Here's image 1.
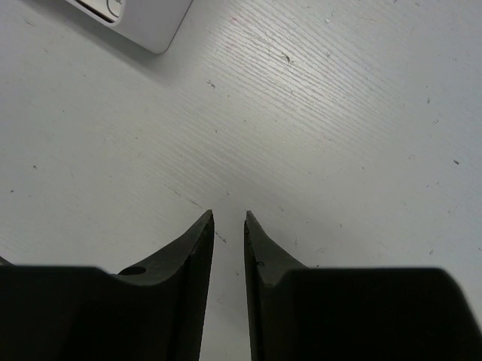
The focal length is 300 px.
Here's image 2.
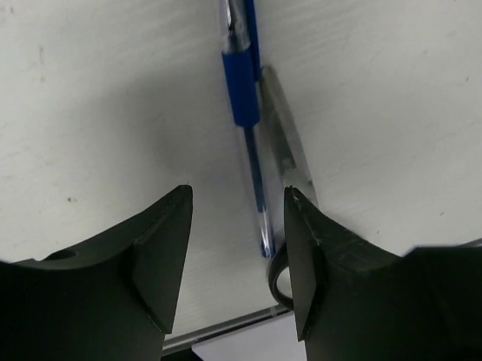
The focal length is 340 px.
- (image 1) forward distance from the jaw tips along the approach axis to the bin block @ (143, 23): 11.1 centimeters
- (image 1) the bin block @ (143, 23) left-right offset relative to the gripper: left: 5.5 centimeters
